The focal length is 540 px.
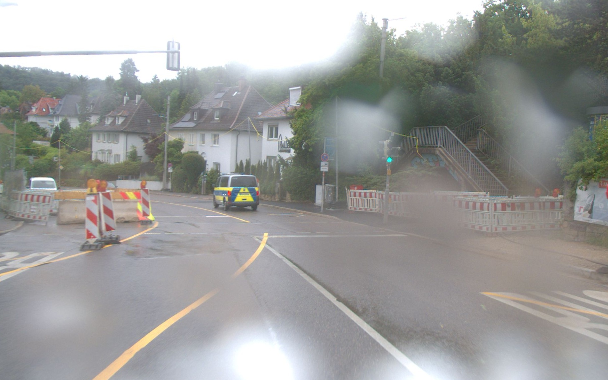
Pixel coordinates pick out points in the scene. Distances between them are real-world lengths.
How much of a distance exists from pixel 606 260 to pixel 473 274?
3.23m

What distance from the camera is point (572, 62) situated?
79.7 feet

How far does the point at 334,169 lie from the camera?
3210cm

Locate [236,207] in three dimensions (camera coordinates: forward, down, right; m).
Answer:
(29.08, 0.91, -3.64)

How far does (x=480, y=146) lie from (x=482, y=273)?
17.3 m

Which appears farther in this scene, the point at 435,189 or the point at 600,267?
the point at 435,189

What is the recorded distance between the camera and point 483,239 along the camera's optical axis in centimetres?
1553

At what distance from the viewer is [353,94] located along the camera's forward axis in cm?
3223

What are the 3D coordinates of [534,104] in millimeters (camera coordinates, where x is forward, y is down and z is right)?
(25576, -3910, 11051)

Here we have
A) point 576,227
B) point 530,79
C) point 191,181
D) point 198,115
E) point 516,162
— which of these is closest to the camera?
point 576,227

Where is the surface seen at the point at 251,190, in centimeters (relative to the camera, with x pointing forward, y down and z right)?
(2909, 4, -286)

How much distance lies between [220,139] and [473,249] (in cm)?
4403

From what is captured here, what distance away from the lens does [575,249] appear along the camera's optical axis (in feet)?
42.5

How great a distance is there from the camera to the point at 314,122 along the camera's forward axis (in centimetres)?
3183

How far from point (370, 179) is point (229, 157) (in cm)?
2854

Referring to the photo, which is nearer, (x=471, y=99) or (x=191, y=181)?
(x=471, y=99)

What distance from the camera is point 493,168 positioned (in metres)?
24.6

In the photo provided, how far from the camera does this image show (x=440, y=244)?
49.8ft

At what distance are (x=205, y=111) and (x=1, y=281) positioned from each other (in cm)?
5385

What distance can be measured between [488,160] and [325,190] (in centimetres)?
1027

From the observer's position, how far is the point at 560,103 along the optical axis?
27737 millimetres

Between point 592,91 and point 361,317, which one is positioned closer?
point 361,317

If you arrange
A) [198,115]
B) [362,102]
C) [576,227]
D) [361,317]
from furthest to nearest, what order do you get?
[198,115]
[362,102]
[576,227]
[361,317]
